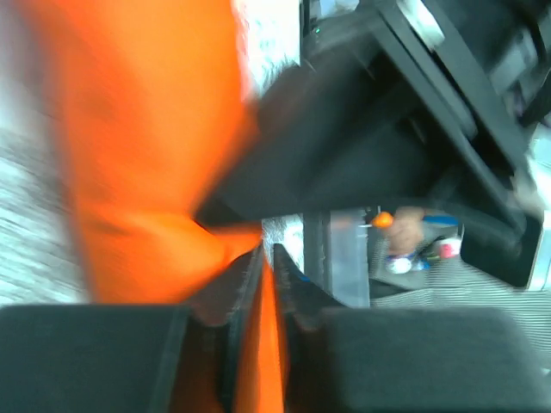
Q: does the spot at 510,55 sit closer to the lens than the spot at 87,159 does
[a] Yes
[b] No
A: b
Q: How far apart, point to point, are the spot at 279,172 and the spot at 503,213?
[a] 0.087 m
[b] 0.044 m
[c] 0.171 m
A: a
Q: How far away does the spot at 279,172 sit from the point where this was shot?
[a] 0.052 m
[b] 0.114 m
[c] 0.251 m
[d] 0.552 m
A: b
